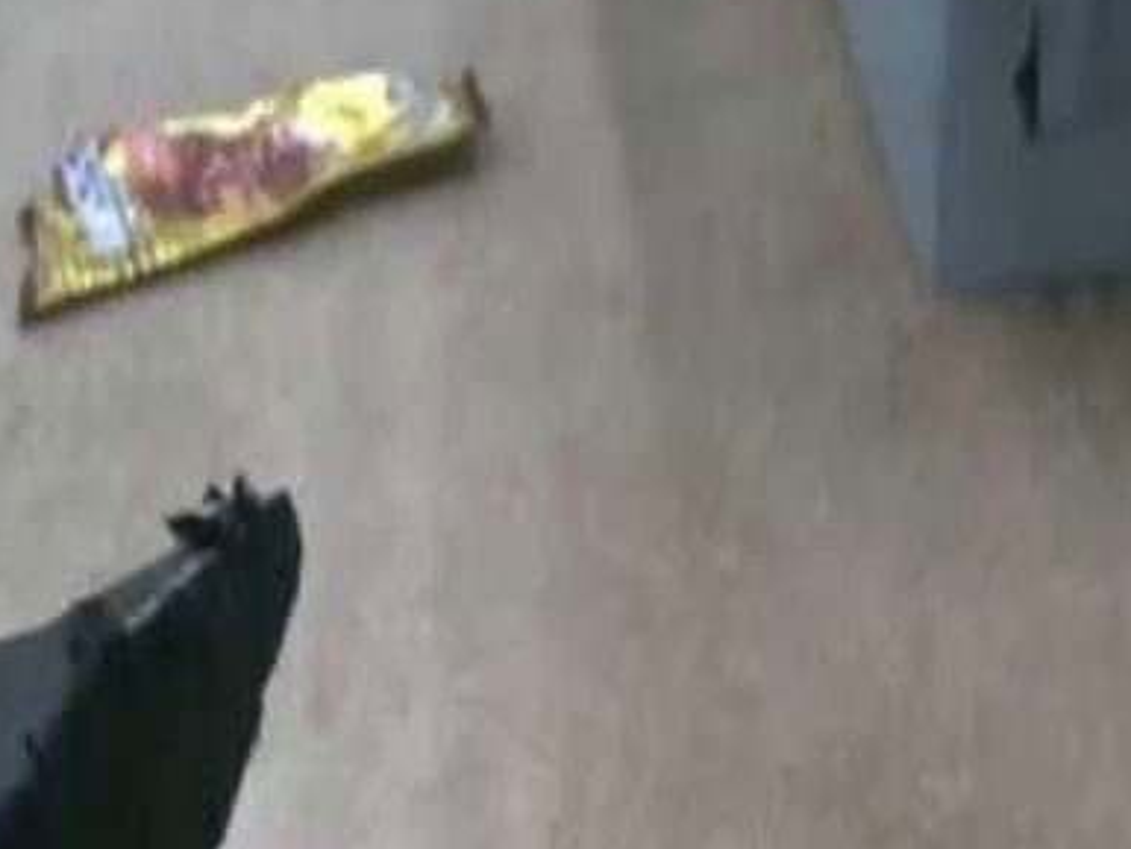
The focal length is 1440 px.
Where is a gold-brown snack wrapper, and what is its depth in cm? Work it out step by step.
Location: (154, 198)
Endpoints: (25, 239), (478, 93)
Size in the image = √((478 - 25)² + (239 - 93)²) = 476 px
Physical size ≈ 19.8 cm
Distance from the camera = focal length × physical size / size in the image = 1440 × 19.8 / 476 = 59.9 cm
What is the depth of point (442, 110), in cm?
63.8
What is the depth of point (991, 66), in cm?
51.8
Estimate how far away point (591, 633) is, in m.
0.500
